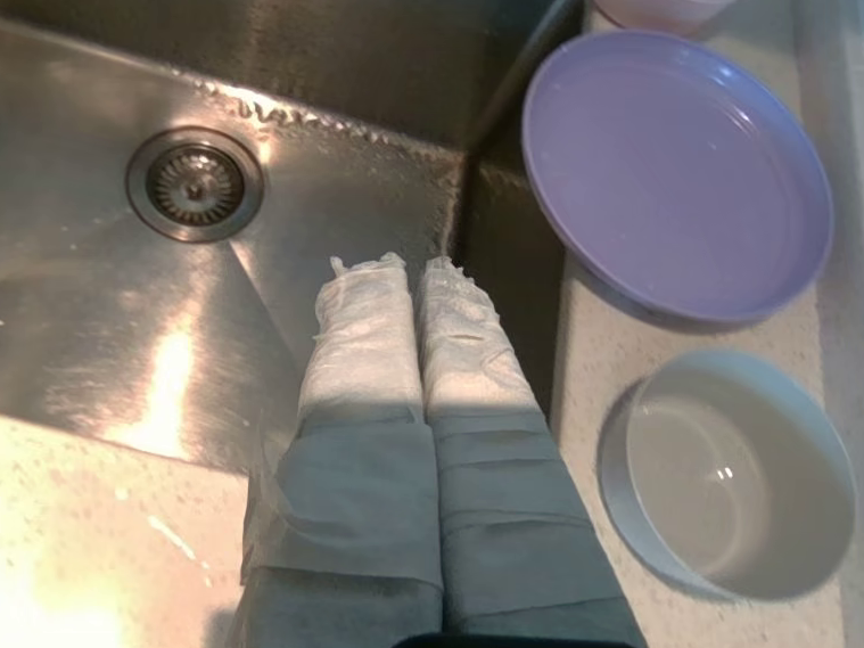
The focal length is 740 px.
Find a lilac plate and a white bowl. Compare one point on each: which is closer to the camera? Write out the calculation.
Lilac plate: at (675, 167), depth ≈ 44.6 cm
White bowl: at (725, 464), depth ≈ 39.3 cm
Depths: 39.3 < 44.6
Answer: white bowl
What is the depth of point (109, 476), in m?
0.33
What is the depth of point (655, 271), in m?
0.41
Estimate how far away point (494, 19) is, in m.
0.57
